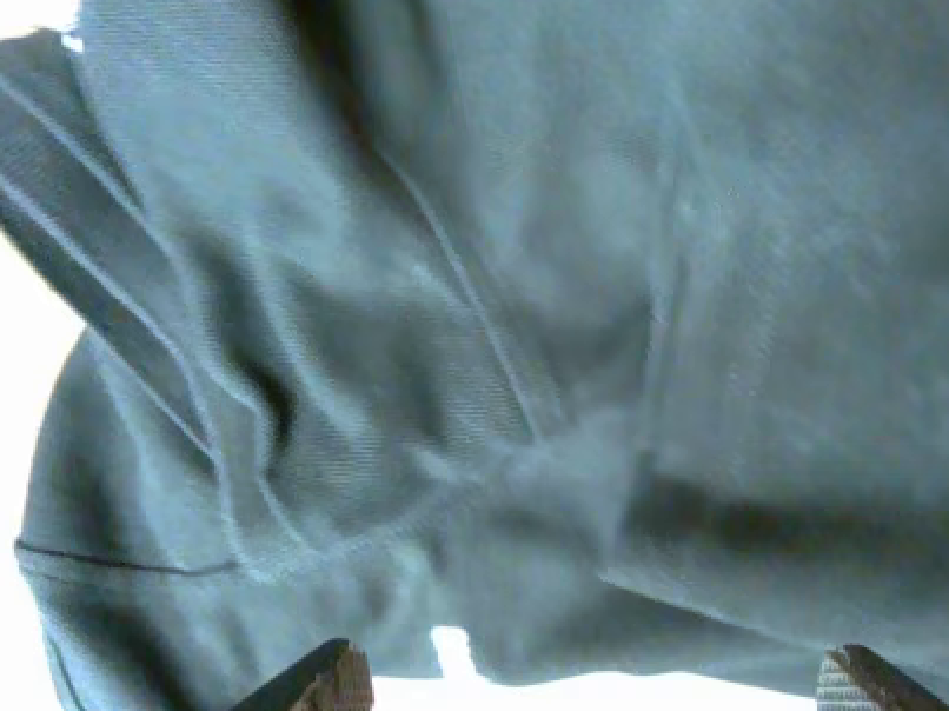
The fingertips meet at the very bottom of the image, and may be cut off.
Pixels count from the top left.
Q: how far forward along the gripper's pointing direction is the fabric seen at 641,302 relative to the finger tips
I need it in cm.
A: Around 10cm.
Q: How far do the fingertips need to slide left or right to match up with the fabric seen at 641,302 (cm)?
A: Right: 1cm.
